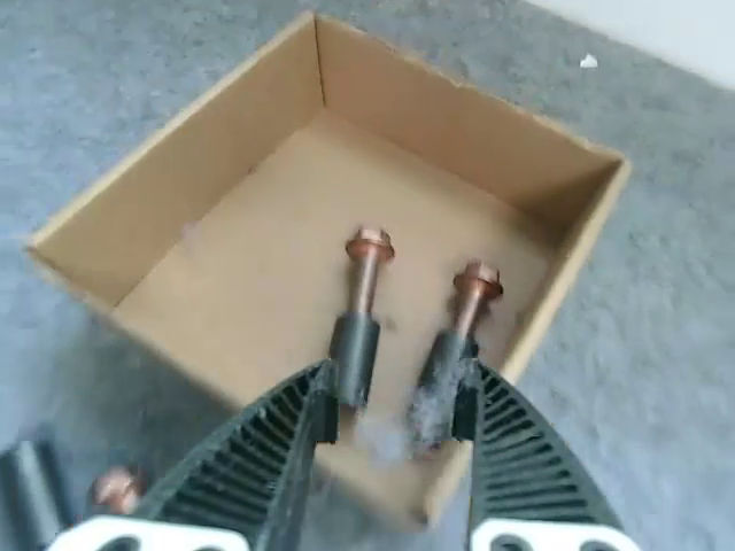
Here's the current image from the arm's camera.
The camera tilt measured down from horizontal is 61 degrees.
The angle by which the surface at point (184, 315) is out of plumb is 89 degrees.
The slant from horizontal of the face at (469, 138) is 87 degrees.
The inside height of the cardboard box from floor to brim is 5 centimetres.
